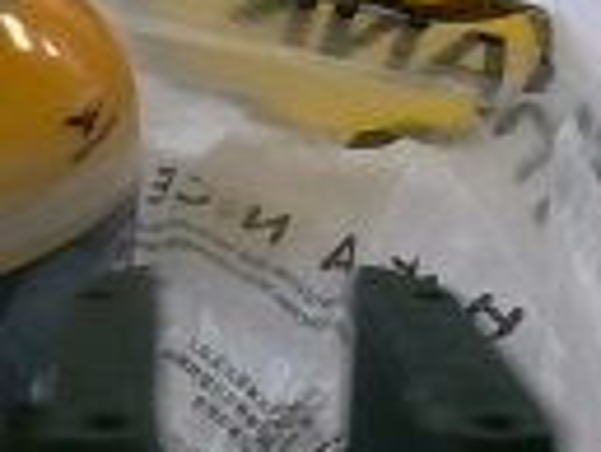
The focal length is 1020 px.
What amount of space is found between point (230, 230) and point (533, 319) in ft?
0.267

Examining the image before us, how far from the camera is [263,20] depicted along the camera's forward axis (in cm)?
26.1

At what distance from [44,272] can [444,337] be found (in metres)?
0.058

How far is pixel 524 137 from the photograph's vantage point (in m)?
0.272

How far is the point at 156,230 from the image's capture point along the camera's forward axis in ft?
0.907

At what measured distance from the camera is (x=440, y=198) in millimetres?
283

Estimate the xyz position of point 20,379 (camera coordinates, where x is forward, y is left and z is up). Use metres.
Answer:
(0.129, 0.037, -0.020)

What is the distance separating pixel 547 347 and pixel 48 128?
169 mm

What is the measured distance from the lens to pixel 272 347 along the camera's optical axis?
24.6 cm

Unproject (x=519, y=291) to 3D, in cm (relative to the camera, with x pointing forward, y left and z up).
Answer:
(26.7, -5.5, -1.7)

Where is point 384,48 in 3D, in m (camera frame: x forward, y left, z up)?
(0.264, -0.020, 0.044)

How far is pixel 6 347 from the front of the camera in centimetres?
13.2

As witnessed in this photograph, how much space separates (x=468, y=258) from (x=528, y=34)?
0.188ft

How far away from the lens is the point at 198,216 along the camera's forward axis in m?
0.280

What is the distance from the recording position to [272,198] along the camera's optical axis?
28.6 cm

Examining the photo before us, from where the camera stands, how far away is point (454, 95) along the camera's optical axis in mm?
270
